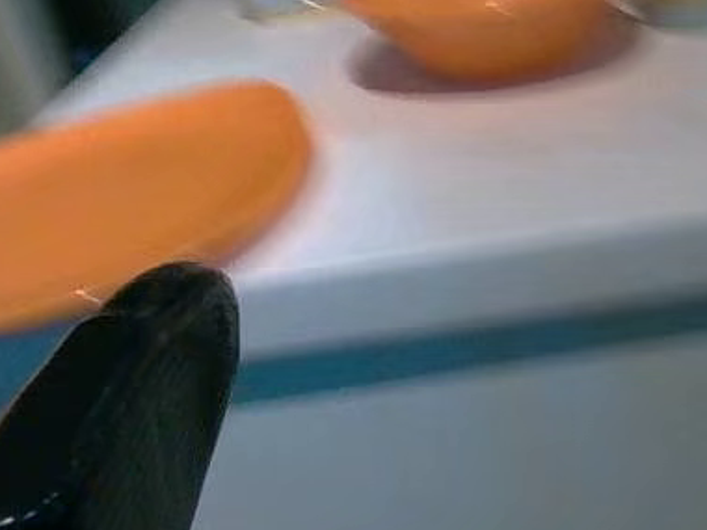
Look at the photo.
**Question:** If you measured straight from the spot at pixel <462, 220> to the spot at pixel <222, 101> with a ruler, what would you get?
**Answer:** 0.196 m.

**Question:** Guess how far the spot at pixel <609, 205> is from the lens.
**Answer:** 0.285 m.

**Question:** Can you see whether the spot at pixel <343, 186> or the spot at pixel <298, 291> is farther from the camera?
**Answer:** The spot at pixel <343, 186>.

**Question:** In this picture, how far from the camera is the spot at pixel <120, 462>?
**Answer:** 0.068 m.

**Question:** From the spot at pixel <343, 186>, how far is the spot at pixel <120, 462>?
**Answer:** 0.283 m.

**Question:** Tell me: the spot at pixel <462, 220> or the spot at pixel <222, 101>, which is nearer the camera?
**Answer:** The spot at pixel <462, 220>.

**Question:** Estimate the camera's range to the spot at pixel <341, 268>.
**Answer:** 0.285 m.

